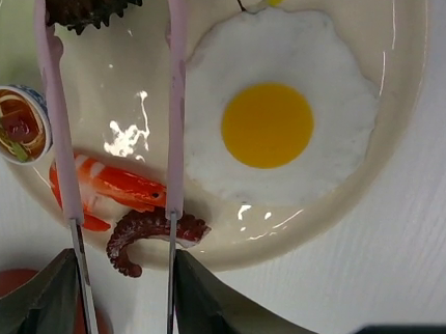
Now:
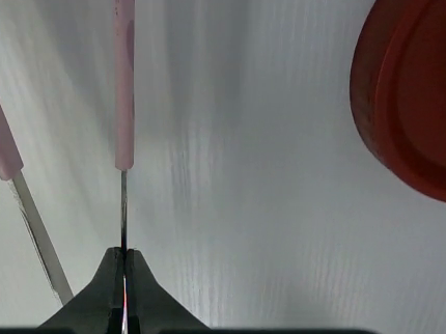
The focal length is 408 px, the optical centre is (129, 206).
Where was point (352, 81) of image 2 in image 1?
out of view
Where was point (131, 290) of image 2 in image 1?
on the gripper
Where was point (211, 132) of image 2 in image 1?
out of view
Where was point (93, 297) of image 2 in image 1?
on the gripper
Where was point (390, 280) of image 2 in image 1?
out of view
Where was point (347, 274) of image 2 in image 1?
out of view
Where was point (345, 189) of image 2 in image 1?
out of view
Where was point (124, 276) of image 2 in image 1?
on the gripper
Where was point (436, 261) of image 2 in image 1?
out of view
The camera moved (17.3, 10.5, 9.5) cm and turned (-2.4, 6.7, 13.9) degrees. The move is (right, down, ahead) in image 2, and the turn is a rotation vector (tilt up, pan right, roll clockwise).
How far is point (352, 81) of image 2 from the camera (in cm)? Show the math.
Same point in image 1: out of view, so can't triangulate
Estimated depth: about 15.7 cm
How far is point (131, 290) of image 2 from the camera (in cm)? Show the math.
Same point in image 1: it moves with the camera, so can't triangulate
Estimated depth: about 10.2 cm
